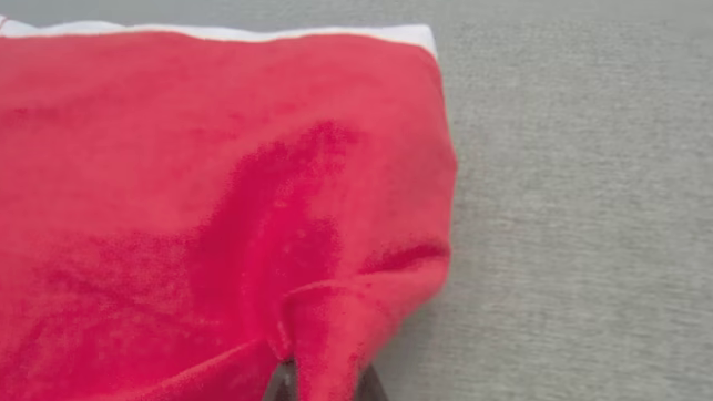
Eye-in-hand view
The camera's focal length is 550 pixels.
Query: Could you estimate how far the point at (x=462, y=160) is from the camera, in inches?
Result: Approximately 6.7 inches.
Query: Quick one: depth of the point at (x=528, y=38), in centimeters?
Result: Somewhere near 22.9 centimeters.
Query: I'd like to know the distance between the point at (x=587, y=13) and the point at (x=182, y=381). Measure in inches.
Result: My estimate is 8.6 inches.
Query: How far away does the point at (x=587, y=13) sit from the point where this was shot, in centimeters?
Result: About 24.5 centimeters from the camera.
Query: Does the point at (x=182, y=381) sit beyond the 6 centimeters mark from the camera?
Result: Yes
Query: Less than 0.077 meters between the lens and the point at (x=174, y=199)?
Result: No
